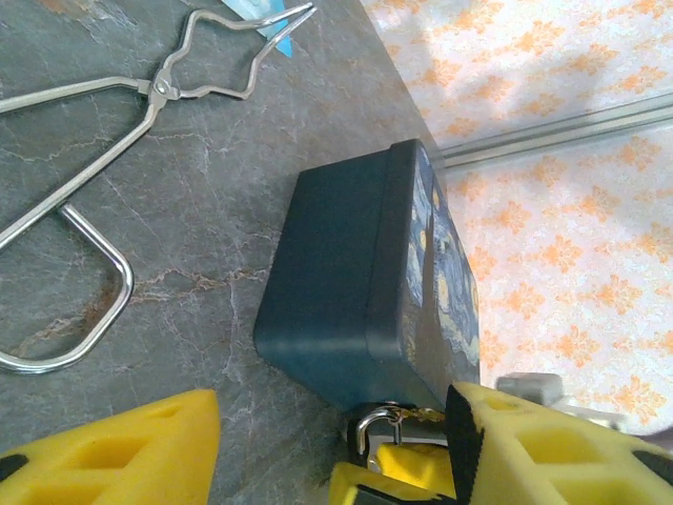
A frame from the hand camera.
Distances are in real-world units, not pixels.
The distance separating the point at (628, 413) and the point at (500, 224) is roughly 32 centimetres.
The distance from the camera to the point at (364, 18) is 41 centimetres.
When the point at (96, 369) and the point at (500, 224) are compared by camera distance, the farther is the point at (500, 224).
